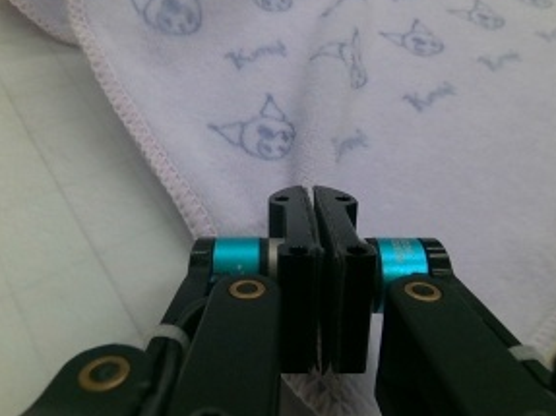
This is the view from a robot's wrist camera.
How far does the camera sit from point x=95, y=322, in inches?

3.8 inches

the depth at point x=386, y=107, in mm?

156 millimetres

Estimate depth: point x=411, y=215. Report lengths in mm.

120 millimetres

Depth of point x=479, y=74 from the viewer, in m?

0.183 metres

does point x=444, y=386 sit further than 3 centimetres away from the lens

yes

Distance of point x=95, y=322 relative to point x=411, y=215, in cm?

8.7 centimetres

